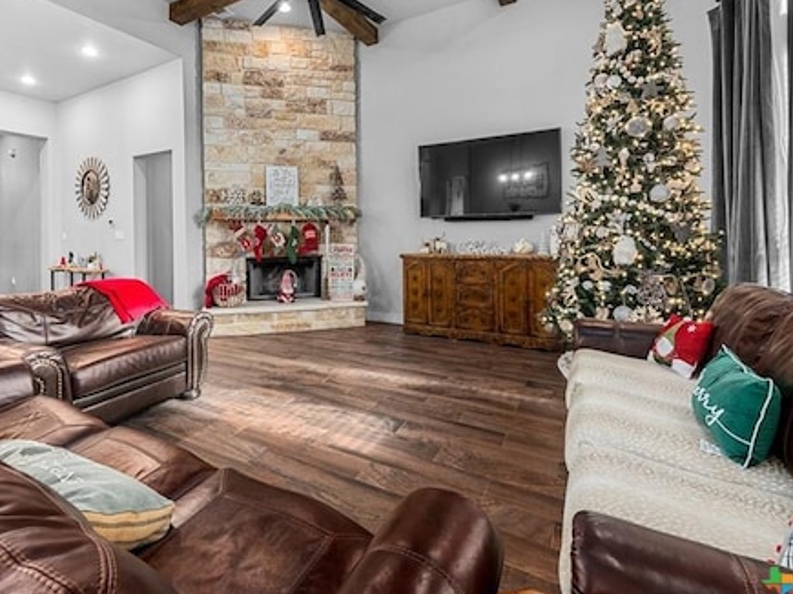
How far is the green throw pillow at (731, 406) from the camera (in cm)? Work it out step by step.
Endpoints: (696, 380), (776, 439)
Physical size ≈ 31.7 cm
Apparent size = √((776 − 696)² + (439 − 380)²) = 99 px
Focal length ≈ 450 px
Distance = focal length × physical size / apparent size = 450 × 31.7 / 99 = 144.1 cm
